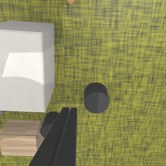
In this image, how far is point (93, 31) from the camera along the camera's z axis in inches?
6.01

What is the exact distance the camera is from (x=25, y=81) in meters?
0.13

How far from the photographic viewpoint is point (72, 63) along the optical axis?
16.8 cm

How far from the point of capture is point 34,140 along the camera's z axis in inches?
7.25

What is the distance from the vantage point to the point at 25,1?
14.2 cm

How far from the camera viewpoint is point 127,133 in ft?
0.70
